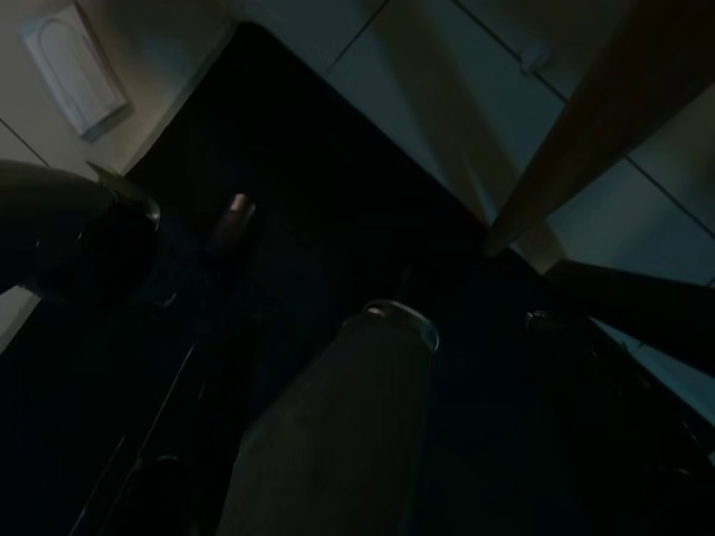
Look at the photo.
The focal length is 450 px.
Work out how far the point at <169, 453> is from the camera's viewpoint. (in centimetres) 6.5 cm
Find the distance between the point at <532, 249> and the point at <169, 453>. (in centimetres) 58.2 cm
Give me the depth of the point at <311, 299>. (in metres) 0.617 m
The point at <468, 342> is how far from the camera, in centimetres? 60.3 cm
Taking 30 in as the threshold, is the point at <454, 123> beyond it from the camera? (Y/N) N
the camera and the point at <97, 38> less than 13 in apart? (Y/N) N
